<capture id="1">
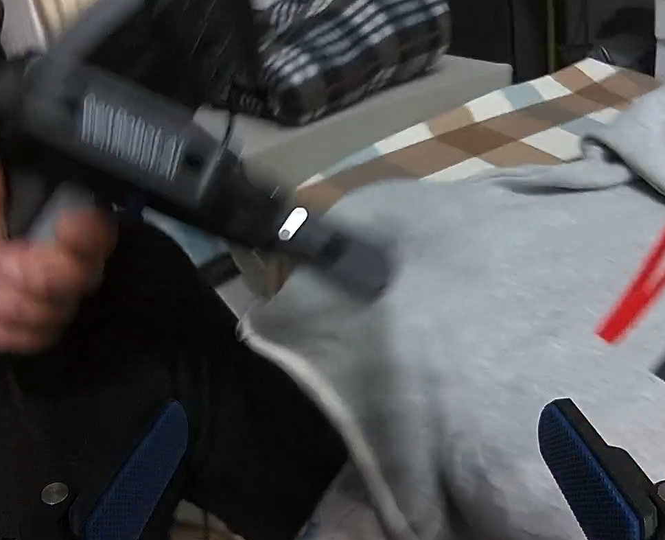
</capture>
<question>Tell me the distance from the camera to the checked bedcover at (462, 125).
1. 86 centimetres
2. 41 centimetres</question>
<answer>2.</answer>
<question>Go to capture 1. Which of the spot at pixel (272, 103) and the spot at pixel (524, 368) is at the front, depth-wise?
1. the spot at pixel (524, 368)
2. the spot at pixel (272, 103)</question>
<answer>1.</answer>
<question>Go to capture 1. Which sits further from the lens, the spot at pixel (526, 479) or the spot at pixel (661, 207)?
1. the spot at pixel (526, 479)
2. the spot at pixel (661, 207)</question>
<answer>2.</answer>
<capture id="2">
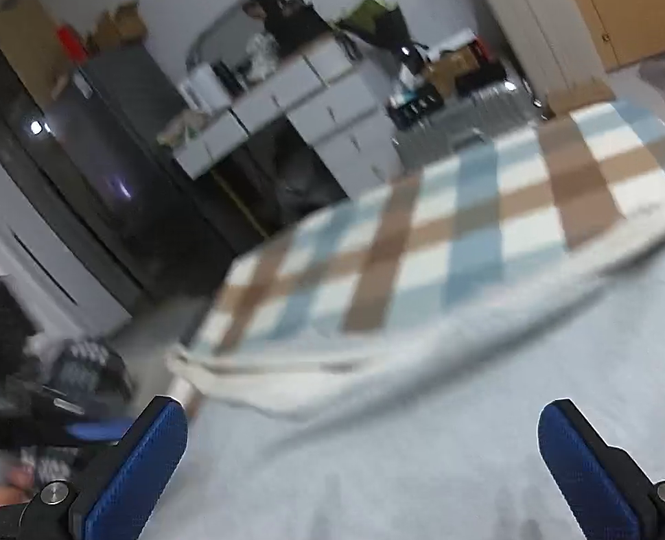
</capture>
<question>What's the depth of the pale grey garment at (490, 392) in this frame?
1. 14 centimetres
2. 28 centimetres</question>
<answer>2.</answer>
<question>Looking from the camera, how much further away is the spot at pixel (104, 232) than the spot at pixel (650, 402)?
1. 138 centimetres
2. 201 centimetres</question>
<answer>2.</answer>
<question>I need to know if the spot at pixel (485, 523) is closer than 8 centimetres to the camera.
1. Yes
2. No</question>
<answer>2.</answer>
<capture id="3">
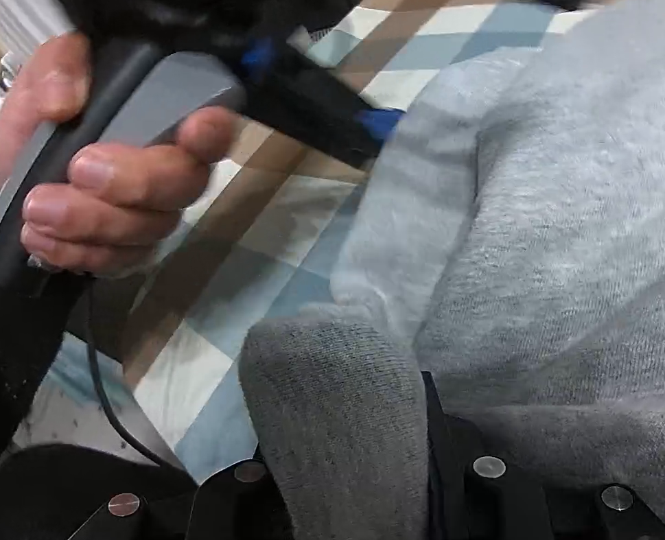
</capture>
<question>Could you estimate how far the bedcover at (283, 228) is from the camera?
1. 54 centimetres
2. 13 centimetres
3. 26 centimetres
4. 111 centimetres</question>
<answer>3.</answer>
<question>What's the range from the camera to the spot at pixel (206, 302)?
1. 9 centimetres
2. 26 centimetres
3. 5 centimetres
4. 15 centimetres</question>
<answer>2.</answer>
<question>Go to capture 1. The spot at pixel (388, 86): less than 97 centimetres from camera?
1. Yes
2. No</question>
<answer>1.</answer>
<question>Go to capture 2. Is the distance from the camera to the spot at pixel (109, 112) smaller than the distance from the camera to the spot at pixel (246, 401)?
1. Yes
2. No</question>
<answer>2.</answer>
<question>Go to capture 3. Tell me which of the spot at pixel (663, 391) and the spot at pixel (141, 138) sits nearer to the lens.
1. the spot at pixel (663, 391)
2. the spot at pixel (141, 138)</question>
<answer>1.</answer>
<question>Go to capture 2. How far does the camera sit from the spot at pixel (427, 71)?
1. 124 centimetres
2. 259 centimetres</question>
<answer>1.</answer>
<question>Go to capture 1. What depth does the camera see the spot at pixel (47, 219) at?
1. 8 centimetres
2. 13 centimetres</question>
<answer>2.</answer>
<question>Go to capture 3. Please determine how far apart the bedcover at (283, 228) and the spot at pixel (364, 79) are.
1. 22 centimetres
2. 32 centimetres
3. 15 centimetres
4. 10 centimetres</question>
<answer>3.</answer>
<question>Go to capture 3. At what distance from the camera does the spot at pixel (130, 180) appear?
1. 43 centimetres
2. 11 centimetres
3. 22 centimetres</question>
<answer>2.</answer>
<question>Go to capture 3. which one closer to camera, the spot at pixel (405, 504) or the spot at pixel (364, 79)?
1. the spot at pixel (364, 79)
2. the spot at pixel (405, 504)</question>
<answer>2.</answer>
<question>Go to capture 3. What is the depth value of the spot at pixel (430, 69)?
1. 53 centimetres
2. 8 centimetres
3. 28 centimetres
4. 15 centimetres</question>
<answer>3.</answer>
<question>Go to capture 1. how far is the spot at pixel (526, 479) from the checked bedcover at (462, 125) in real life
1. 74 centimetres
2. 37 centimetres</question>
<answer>2.</answer>
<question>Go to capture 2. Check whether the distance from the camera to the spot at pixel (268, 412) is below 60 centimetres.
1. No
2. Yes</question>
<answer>2.</answer>
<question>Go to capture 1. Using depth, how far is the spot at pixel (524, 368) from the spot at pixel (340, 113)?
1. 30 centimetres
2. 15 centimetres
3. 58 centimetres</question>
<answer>1.</answer>
